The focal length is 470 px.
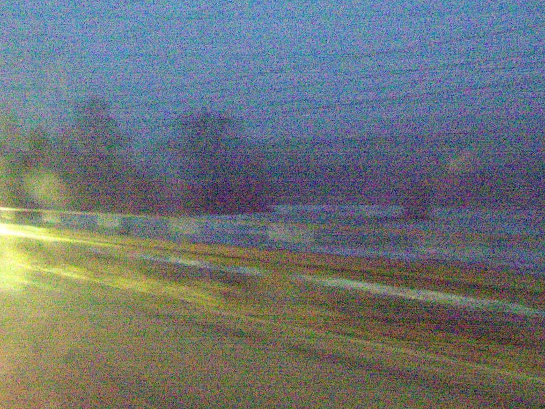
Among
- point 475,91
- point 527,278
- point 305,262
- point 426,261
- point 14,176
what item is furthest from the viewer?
point 14,176

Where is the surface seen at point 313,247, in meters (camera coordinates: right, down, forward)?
(2.23, 2.35, 27.65)

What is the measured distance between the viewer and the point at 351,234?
1674 inches

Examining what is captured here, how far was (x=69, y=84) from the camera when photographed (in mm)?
2448

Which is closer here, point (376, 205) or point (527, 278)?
point (376, 205)

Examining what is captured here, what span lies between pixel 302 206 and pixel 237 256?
1761 centimetres

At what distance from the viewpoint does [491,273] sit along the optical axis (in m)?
19.7

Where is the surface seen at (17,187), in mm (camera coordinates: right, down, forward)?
(-39195, -2407, 67109)

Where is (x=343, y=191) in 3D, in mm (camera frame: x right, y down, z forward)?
(1093, -203, 7555)

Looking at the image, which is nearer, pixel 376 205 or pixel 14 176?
pixel 376 205

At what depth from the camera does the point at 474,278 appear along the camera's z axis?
1954cm

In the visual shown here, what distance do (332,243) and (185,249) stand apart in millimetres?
9347

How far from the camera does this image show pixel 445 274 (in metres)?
20.2

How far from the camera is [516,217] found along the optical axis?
6.32 m

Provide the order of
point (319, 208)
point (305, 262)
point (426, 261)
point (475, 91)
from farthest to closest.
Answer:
1. point (305, 262)
2. point (426, 261)
3. point (475, 91)
4. point (319, 208)

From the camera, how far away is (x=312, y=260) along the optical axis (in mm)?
23315

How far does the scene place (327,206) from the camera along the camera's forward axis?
755cm

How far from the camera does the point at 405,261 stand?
21974mm

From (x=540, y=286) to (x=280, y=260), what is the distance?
10525mm

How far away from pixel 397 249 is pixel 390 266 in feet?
17.1

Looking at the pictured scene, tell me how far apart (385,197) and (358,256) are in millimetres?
16258

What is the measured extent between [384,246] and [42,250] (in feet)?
70.6

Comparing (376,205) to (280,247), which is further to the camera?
(280,247)
